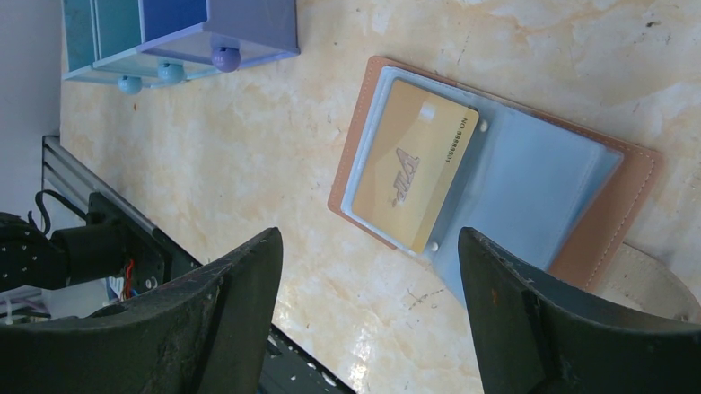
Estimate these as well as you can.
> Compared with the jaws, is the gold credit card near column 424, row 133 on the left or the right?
right
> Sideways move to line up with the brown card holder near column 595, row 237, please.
right: 10.3 centimetres
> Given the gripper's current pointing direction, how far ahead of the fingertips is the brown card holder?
1.4 centimetres
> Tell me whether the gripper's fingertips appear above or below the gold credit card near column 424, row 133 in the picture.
below
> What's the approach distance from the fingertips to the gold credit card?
7.5 centimetres
